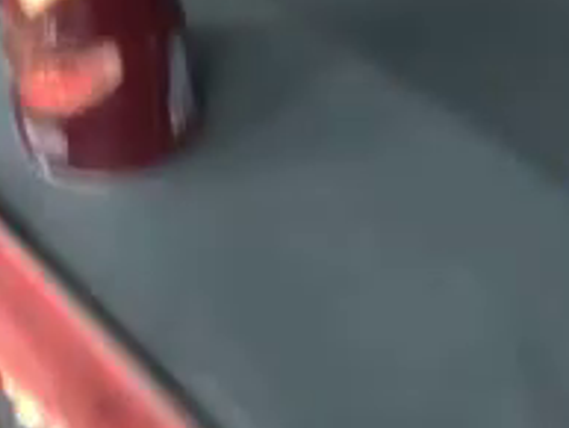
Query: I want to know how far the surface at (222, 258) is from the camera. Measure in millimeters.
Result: The surface at (222, 258) sits about 322 mm away.
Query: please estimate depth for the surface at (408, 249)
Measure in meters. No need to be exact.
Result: 0.33 m or so.
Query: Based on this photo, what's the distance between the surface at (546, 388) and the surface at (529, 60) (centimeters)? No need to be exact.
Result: Estimated: 15 cm.
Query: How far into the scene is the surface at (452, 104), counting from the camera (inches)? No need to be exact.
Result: Roughly 15 in from the viewpoint.
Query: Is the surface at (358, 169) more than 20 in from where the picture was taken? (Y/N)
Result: N
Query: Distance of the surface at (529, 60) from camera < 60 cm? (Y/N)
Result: Y
